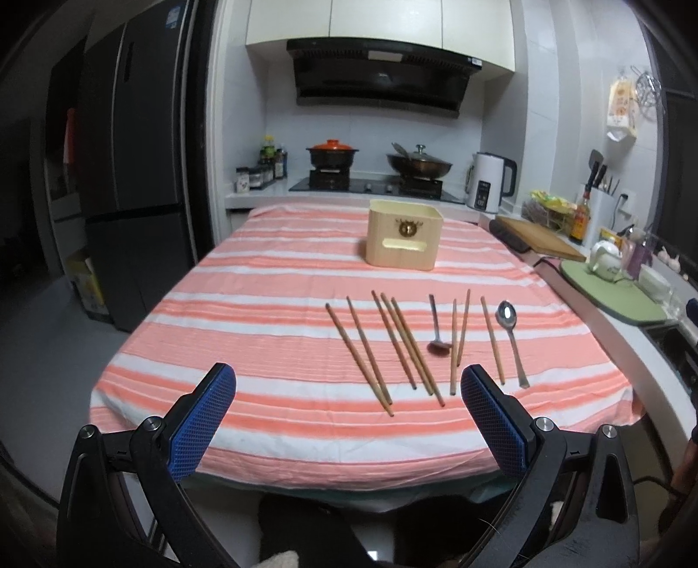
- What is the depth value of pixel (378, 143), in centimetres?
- 137.5 cm
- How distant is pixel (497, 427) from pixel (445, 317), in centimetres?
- 38.8 cm
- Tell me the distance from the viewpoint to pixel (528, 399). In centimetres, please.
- 27.7 cm
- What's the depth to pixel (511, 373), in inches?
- 12.8 in
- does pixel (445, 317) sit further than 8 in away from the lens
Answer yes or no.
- yes
